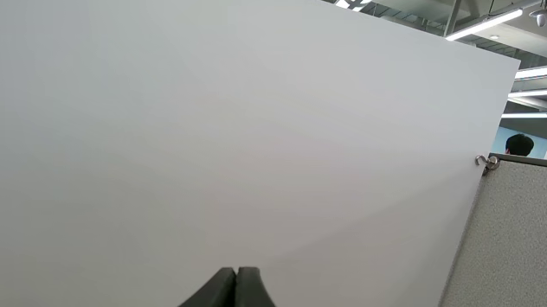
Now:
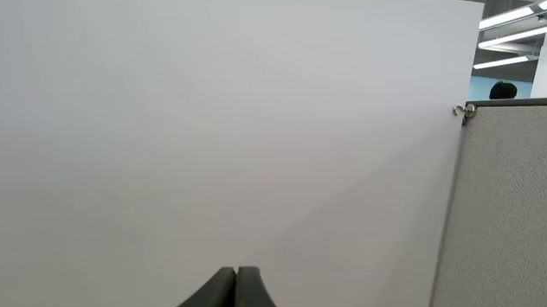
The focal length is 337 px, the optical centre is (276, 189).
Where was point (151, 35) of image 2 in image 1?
[191, 43]
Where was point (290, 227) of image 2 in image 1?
[295, 251]
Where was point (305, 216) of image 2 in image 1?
[312, 242]
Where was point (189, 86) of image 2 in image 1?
[219, 97]
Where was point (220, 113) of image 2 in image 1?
[245, 128]
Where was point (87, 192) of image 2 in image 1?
[102, 184]
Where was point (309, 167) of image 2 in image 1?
[324, 194]
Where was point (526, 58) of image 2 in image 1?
[546, 115]
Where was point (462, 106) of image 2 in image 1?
[485, 157]
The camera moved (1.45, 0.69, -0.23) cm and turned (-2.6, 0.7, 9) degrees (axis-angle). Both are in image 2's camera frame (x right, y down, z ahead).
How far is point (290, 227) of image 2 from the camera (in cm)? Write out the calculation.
Match in image 1: (295, 251)
Lens distortion: small
With the camera's turn undone = (295, 251) rotated by (2.6, -0.7, -9) degrees = (299, 232)
Parallax in x = 299 - 290 = 9 px, too small to triangulate
Depth ~ 52.6 cm
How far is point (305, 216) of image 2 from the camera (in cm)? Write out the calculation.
Match in image 1: (312, 242)
Lens distortion: small
With the camera's turn undone = (312, 242) rotated by (2.6, -0.7, -9) degrees = (314, 221)
Parallax in x = 314 - 305 = 9 px, too small to triangulate
Depth ~ 52.6 cm
